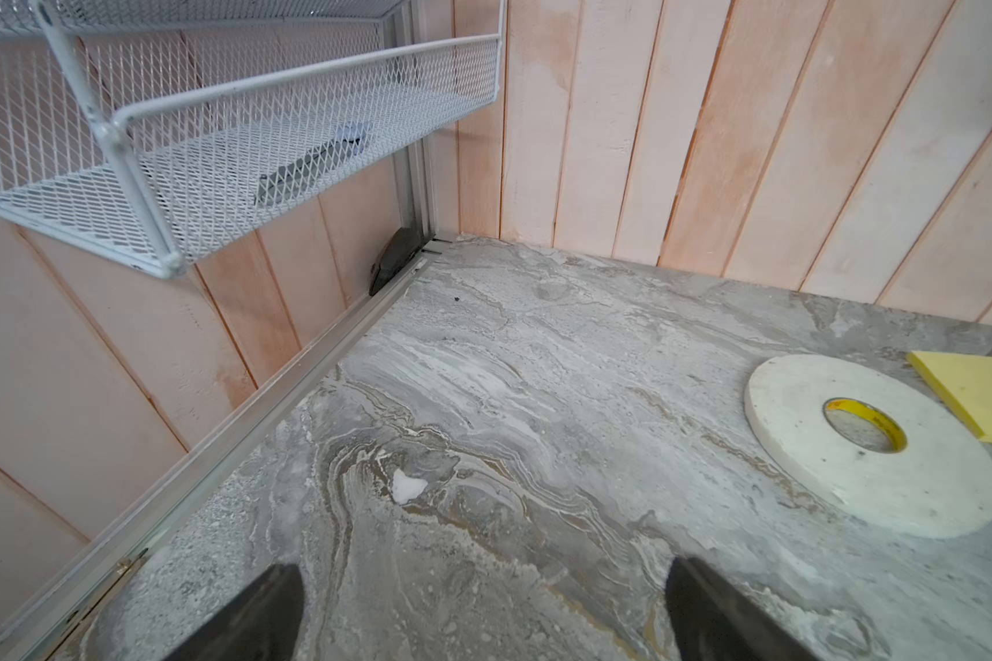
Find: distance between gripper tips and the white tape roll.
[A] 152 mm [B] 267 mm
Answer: B
